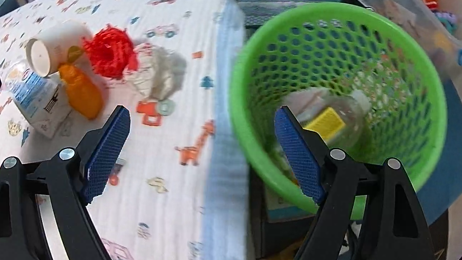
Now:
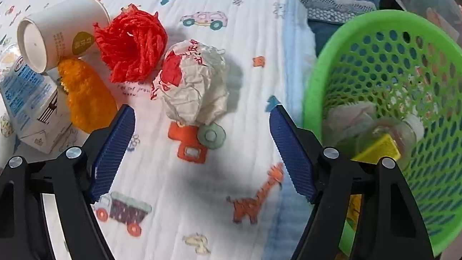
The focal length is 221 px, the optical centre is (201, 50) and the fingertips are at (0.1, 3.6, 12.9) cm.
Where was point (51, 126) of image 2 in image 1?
[54, 115]
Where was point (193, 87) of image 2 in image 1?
[146, 70]
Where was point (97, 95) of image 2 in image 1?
[87, 86]
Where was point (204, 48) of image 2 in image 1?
[155, 47]
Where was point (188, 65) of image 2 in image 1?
[142, 56]
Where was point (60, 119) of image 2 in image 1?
[60, 109]
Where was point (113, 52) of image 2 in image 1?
[96, 54]
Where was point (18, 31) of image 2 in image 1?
[25, 49]
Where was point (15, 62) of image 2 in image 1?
[21, 74]
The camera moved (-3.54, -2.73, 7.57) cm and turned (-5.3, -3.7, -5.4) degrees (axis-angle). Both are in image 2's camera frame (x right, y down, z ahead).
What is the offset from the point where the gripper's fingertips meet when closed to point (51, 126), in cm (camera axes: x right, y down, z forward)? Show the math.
In image 1: (54, 115)
Lens distortion: too large to triangulate
Estimated depth: about 15.7 cm
Right of the camera: about -13.6 cm
Down from the camera: about 6.9 cm
Offset = (right, down, depth) - fingertips = (-13.6, 6.9, 15.7) - (0.1, 3.6, 12.9) = (-13.7, 3.3, 2.8) cm
Would closing now pinch that exact spot? no
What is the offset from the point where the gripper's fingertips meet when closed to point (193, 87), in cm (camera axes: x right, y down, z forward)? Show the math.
In image 1: (146, 70)
Lens distortion: small
With the camera's turn undone = (146, 70) rotated by (5.3, 3.7, 5.4) degrees = (160, 45)
Shift in y = 45 - 87 = -42 px
Pixels from centre = 45 - 50 = -5 px
Depth = (focal length * move down - pixels from centre * move ahead) / shift = (221 * (-2.73) - (-5) * 7.57) / (-42) = (-603.33 - (-37.85)) / (-42) = -565.48 / (-42) = 13.5 cm
Right of the camera = (x - centre x) * depth / focal length = (193 - 201) * 13.5 / 221 = -0.5 cm
Down from the camera = (y - centre y) * depth / focal length = (87 - 50) * 13.5 / 221 = 2.3 cm
Offset = (right, down, depth) - fingertips = (-0.5, 2.3, 13.5) - (0.1, 3.6, 12.9) = (-0.6, -1.3, 0.6) cm
Would closing now pinch that exact spot? maybe
